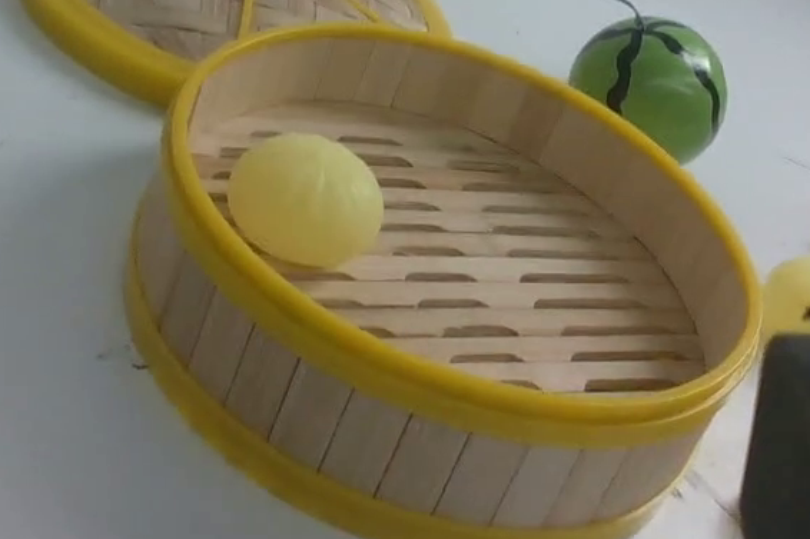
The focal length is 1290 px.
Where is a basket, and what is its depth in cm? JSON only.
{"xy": [460, 391], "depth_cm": 36.5}
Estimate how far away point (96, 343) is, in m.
0.430
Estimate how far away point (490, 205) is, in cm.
50.7
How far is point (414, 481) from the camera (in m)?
0.384
